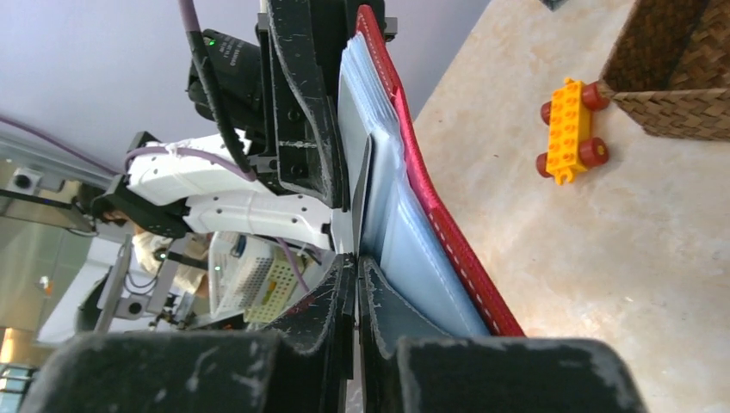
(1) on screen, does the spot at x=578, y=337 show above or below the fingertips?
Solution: The spot at x=578, y=337 appears below the fingertips in the 2D image.
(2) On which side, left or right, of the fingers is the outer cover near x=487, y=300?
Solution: Confirmed: right.
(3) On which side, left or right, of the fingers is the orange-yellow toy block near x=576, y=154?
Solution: Confirmed: right.
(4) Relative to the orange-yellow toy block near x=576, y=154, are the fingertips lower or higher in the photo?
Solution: In the photo, the fingertips appear lower than the orange-yellow toy block near x=576, y=154.
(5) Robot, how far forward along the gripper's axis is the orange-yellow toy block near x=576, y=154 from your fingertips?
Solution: About 19 cm.
